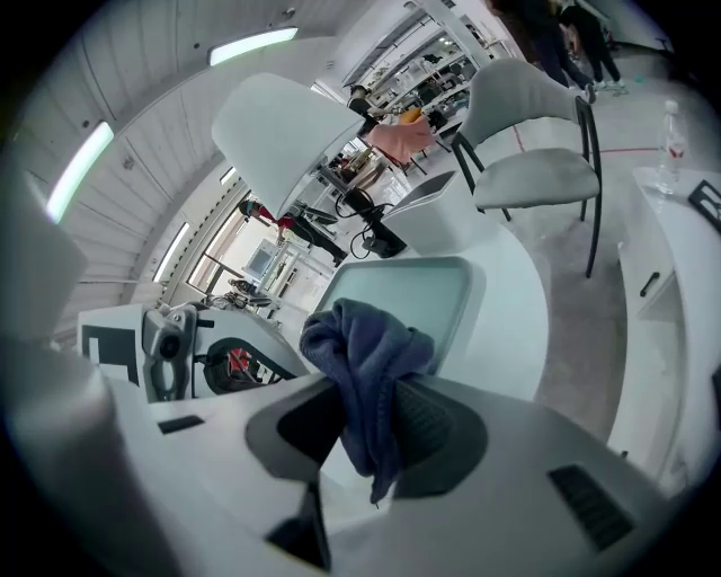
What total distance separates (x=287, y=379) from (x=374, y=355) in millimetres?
83

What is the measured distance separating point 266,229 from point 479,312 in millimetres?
5057

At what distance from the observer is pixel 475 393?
64mm

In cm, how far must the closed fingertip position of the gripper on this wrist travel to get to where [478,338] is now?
11.5

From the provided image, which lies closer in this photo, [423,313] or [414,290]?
[423,313]

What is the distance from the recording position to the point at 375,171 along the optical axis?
3.357 m

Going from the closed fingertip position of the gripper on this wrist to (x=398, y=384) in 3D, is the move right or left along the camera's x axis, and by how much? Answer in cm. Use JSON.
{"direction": "right", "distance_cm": 2.5}

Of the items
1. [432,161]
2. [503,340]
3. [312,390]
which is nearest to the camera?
[312,390]

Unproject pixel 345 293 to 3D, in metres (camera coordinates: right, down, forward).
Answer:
(-0.044, 0.015, 0.372)

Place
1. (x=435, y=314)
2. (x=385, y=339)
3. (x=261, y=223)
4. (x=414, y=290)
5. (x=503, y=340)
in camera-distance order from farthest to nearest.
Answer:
1. (x=261, y=223)
2. (x=414, y=290)
3. (x=435, y=314)
4. (x=503, y=340)
5. (x=385, y=339)

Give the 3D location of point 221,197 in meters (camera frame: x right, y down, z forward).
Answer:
(-3.574, -2.205, 3.185)

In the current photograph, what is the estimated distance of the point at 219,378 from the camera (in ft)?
0.339

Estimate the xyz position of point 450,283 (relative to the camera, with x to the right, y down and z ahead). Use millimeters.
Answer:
(100, -4, 190)

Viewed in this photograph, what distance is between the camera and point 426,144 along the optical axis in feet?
5.704

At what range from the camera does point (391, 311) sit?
238 millimetres

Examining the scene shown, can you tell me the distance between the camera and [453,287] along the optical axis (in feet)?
0.602

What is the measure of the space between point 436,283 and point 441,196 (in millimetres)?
103

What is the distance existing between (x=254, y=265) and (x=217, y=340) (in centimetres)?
209.6

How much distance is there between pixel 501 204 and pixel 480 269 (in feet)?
1.572

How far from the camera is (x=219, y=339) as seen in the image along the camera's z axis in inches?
4.20

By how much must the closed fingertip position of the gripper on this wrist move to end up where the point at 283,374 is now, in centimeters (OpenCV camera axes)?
(-5.9, 1.8, 1.4)

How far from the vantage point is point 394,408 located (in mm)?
88

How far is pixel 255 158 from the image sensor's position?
0.164 meters

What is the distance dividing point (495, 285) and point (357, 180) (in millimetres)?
4184

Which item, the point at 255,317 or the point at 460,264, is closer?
the point at 255,317

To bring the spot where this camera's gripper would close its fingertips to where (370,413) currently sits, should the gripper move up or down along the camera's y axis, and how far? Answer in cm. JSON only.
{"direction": "down", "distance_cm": 2.1}

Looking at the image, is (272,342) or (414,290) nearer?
(272,342)
